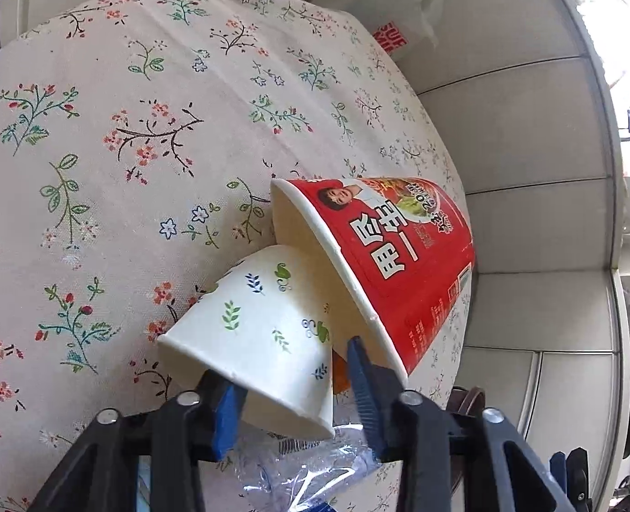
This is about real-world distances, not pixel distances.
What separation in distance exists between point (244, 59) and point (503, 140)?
88.9 cm

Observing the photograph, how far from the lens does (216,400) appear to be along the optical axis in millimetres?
73

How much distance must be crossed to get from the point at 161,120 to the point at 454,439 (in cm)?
18.5

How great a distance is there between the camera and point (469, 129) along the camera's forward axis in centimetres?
75.7

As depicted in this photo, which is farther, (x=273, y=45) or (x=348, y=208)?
(x=273, y=45)

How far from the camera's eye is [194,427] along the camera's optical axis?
0.06 meters

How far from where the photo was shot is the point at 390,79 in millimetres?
314

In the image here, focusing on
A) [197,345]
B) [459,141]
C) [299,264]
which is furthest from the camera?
[459,141]

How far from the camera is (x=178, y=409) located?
6.5 centimetres

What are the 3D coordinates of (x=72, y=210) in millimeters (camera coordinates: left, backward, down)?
(108, -90, -23)

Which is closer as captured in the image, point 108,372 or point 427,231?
point 108,372

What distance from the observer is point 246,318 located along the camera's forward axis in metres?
0.10

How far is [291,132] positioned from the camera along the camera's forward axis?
0.607 ft

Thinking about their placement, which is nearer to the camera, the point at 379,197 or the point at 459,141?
the point at 379,197

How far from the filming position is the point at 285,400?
0.09 meters

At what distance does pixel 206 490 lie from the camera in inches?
4.52

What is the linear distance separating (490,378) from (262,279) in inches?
38.04

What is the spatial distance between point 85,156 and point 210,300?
0.10 m

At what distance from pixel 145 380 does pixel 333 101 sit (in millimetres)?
247

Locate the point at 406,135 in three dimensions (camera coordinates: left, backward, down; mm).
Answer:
(-115, -314, -150)

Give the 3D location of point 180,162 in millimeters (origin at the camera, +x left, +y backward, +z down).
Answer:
(69, -130, -50)

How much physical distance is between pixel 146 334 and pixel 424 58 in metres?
0.95

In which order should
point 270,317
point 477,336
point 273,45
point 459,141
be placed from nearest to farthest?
point 270,317
point 273,45
point 459,141
point 477,336
